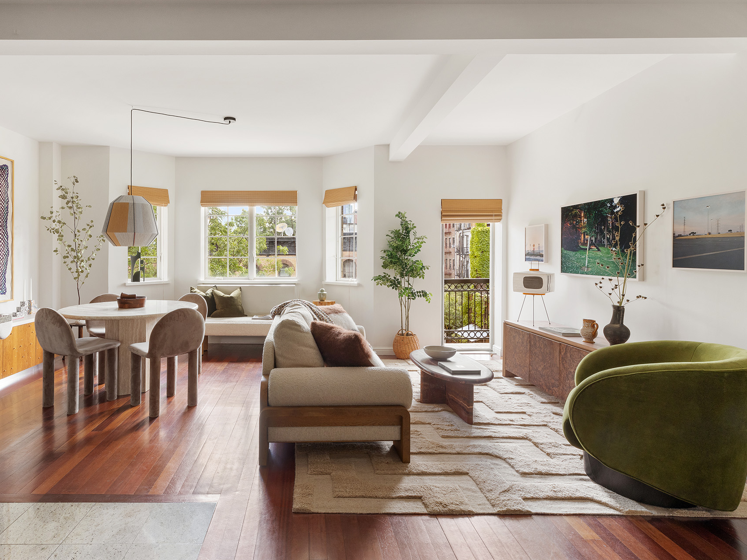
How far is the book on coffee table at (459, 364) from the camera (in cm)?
336.1
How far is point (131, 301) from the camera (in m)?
4.078
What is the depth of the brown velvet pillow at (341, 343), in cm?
287.1
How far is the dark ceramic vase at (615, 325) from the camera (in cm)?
327.9
